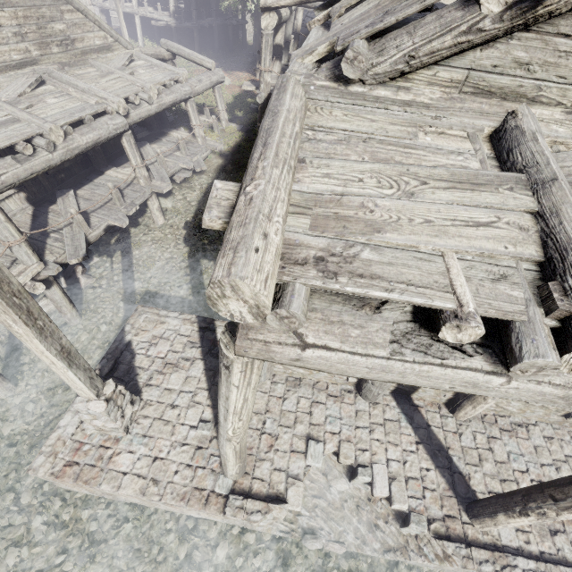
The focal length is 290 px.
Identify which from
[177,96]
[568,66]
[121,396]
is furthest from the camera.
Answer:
[177,96]

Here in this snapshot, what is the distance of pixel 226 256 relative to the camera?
172 cm

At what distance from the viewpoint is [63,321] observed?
354 inches

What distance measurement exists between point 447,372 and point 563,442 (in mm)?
7549

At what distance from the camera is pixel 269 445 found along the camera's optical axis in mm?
5887

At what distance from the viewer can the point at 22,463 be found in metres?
6.61

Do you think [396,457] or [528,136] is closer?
[528,136]

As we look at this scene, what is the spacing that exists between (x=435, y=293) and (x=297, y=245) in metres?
0.96

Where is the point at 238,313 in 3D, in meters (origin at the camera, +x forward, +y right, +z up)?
(1.86, -0.31, -0.18)

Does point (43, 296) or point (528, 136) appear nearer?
point (528, 136)

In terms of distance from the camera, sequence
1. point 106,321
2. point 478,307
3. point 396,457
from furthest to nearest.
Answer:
point 106,321
point 396,457
point 478,307

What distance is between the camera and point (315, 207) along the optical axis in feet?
7.11

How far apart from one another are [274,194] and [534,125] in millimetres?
2445

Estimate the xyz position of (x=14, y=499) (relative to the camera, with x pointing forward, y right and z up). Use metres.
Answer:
(6.18, -5.86, -4.61)

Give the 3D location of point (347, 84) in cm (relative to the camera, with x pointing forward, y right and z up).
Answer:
(274, 59, 193)

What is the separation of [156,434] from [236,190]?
5660 millimetres

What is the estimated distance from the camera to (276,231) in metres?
1.91

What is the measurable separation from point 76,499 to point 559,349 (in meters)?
8.76

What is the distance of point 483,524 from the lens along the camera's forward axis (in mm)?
5090

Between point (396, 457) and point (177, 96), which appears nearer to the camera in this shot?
point (396, 457)

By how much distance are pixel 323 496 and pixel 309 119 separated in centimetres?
711

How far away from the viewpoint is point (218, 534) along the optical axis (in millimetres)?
5922

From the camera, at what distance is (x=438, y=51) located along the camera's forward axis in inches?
95.6
